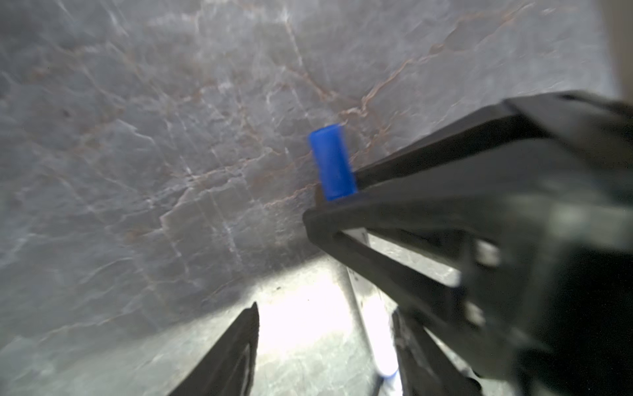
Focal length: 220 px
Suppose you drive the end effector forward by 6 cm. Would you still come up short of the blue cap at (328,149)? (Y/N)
N
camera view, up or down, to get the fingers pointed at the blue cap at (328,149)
Per the wrist feed, pointing the jaws at the blue cap at (328,149) needs a move up.
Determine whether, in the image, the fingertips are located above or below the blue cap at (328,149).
The fingertips appear below the blue cap at (328,149) in the image.
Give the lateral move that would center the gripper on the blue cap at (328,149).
Laterally, the blue cap at (328,149) lies away from the gripper tips by 0.5 cm right.
